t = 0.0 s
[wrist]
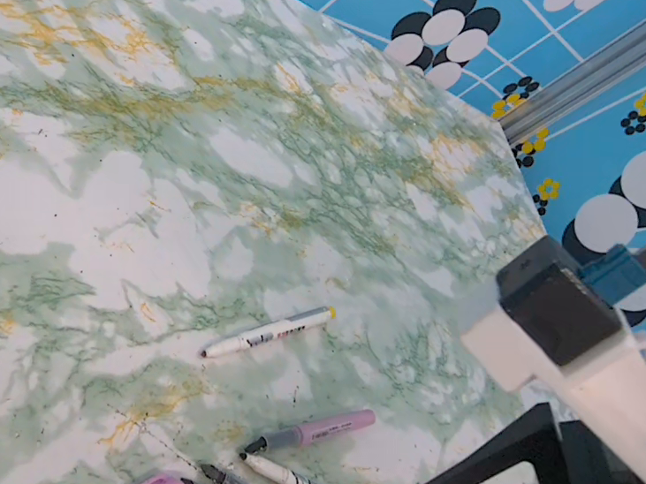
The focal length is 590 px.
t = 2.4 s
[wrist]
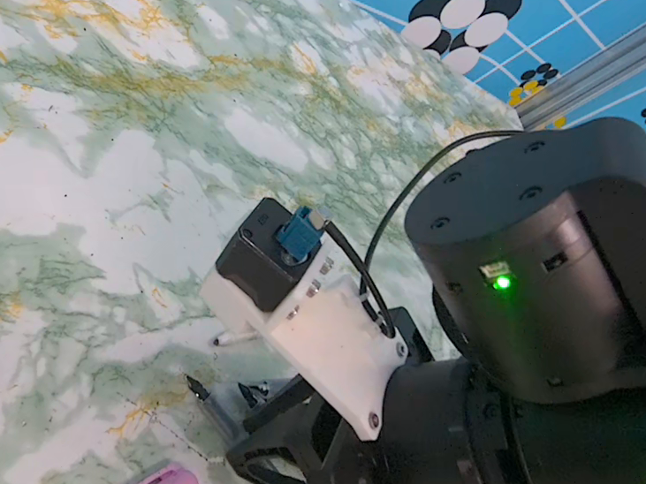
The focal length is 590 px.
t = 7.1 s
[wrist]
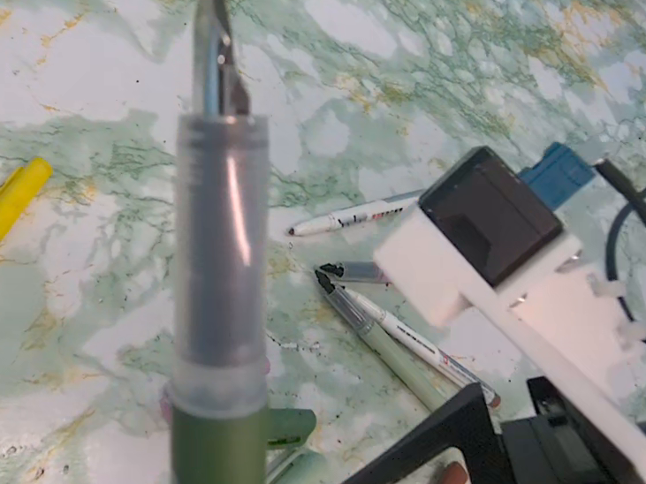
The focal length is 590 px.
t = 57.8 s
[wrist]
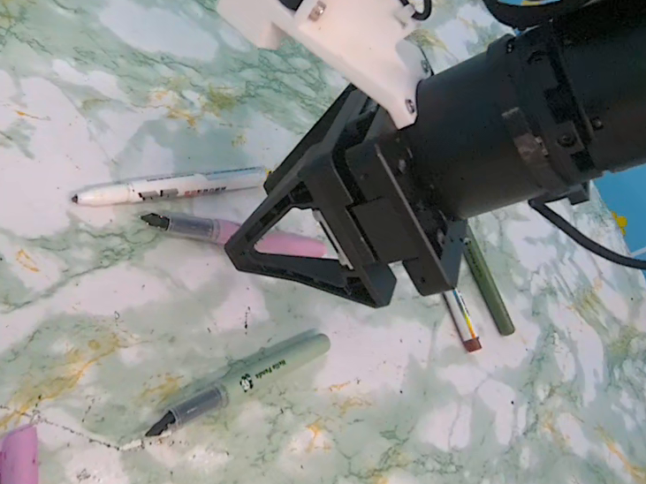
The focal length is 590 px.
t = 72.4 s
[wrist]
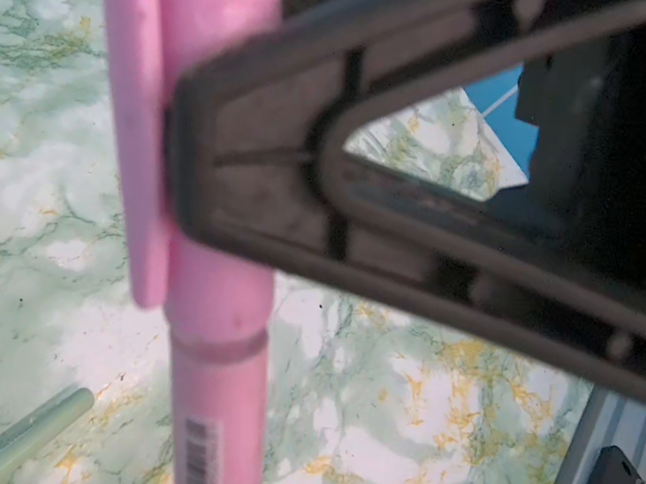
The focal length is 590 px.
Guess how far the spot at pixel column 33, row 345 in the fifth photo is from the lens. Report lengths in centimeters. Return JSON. {"result_cm": 26}
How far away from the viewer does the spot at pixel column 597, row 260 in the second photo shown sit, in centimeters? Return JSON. {"result_cm": 18}
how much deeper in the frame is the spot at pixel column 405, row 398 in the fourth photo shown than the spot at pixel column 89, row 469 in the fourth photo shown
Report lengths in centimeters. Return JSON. {"result_cm": 15}
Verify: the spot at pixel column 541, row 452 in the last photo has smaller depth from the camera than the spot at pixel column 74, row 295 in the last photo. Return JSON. {"result": false}
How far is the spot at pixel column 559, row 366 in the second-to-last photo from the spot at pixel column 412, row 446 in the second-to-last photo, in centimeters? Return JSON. {"result_cm": 20}
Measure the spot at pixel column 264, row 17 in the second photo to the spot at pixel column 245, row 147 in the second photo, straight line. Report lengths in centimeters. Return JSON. {"result_cm": 16}
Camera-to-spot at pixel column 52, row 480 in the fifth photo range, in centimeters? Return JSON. {"result_cm": 25}
